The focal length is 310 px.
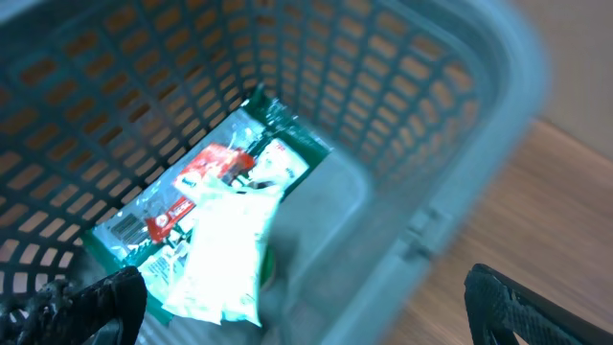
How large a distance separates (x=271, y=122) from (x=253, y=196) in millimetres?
159

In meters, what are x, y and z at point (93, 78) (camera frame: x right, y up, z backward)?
(-0.180, 0.081, -0.259)

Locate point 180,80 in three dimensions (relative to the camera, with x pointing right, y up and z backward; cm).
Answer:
(-13.5, 9.9, -33.1)

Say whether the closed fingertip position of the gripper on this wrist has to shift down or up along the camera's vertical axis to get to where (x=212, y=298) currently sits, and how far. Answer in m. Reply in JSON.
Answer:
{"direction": "down", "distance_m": 0.079}

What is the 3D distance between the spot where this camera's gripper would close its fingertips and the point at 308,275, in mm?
288

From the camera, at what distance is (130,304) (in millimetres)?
85

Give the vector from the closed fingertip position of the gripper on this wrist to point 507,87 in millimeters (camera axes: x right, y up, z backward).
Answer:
(118, 84, -86)

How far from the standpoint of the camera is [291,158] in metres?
0.42

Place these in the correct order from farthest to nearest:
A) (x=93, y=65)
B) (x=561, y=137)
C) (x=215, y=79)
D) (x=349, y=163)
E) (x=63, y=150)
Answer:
(x=561, y=137) → (x=349, y=163) → (x=215, y=79) → (x=63, y=150) → (x=93, y=65)

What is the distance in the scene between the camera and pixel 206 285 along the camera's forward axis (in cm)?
28.5

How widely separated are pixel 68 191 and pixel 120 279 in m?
0.29

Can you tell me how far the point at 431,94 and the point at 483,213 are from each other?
0.26 m

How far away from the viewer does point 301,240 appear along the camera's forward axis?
1.282 ft

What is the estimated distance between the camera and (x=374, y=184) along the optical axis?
0.41m

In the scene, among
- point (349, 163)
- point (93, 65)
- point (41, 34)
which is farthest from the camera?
point (349, 163)

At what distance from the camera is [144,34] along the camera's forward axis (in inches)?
10.60

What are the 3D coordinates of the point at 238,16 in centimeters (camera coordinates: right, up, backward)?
(-7.3, 16.7, -32.9)

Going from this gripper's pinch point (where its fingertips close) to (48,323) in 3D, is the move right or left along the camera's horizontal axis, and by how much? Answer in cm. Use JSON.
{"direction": "left", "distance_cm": 5.1}

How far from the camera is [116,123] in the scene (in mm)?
302

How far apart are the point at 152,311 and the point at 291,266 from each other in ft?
0.54

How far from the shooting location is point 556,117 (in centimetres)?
49.0

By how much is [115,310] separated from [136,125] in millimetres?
289

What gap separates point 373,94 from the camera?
0.32 m

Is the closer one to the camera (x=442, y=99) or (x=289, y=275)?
(x=442, y=99)

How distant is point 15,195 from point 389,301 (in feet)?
1.05

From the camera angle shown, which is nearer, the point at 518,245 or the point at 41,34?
the point at 41,34

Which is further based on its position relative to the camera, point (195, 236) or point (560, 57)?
point (560, 57)
